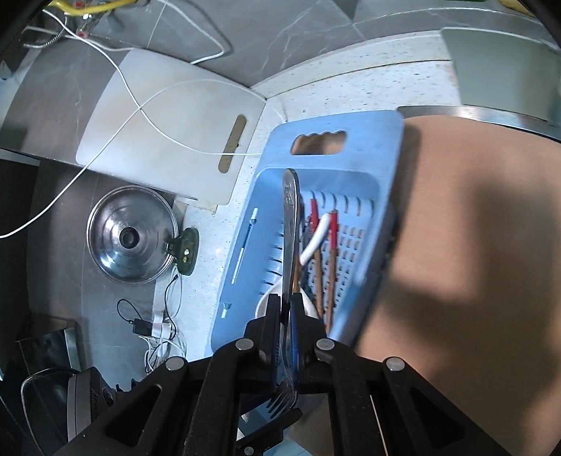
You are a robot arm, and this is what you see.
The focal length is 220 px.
**Question:** How far away from the viewer does the surface at (210,116) sit? I need it in mm. Digits only.
**Answer:** 420

**Question:** From the camera, how far is the surface at (150,144)? I need it in mm. Digits only.
**Answer:** 365

**Question:** Could you figure out which of the surface at (371,281) and the surface at (398,152) is farther away?
**Answer:** surface at (371,281)

**Question:** Is the surface at (423,221) at a shallower depth than the surface at (197,238)? Yes or no?
**Answer:** yes

**Question:** What depth does the camera see the surface at (283,154) at? I need it in mm. Digits only.
**Answer:** 252

